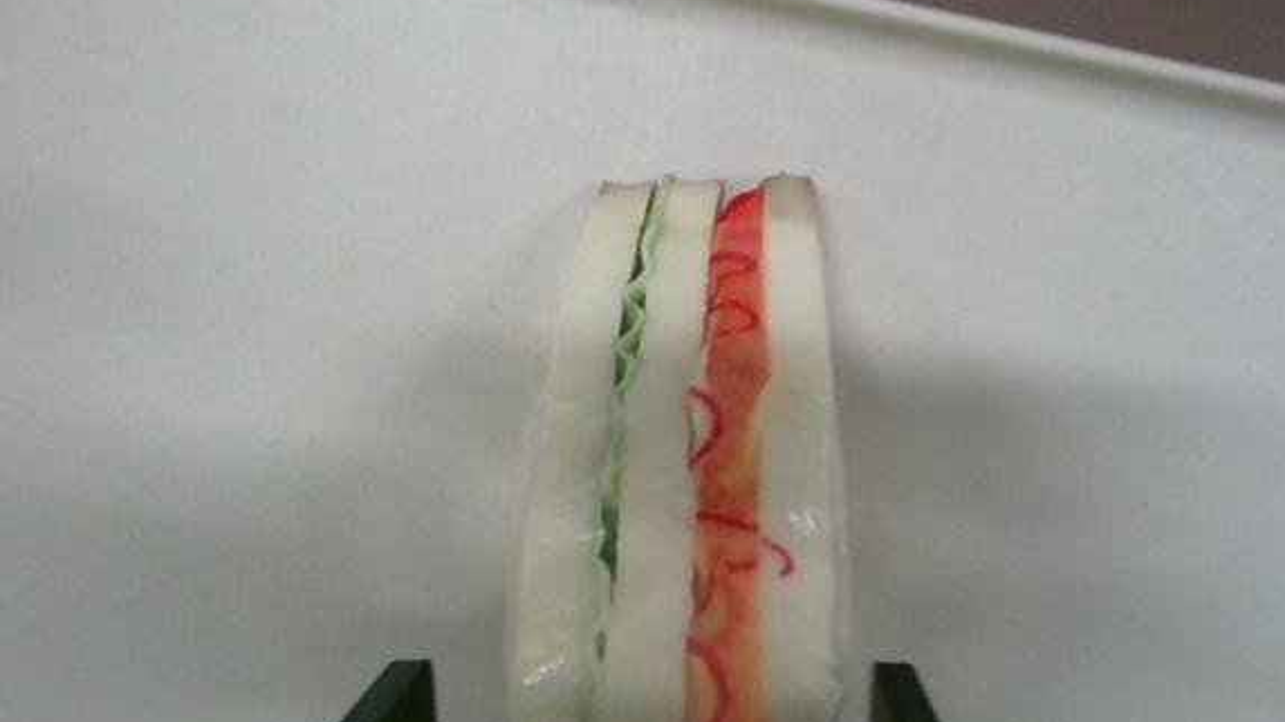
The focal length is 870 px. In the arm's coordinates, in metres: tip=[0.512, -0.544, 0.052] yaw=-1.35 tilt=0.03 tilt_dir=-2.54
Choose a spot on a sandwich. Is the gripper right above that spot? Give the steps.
Sandwich: at (673, 530)
Going straight down, the gripper lands at: (659, 684)
Gap right in the image: about 0.004 m
Gap up in the image: about 0.038 m
Image right, in the arm's axes = (cos(yaw), sin(yaw)) = (cos(-1.35), sin(-1.35)) = (0.219, -0.976)
Image up, in the arm's axes = (-sin(yaw), cos(yaw)) = (0.976, 0.219)
Move = gap right * image right + gap up * image up = 0.004 * (0.219, -0.976) + 0.038 * (0.976, 0.219) = (0.038, 0.004) m
Target = tip + move = (0.512, -0.544) + (0.038, 0.004) = (0.550, -0.540) m
Distance to move = sqrt(0.038^2 + 0.004^2) = 0.038 m
Lined up (within 0.02 m)? 0.038 >= 0.02, so no
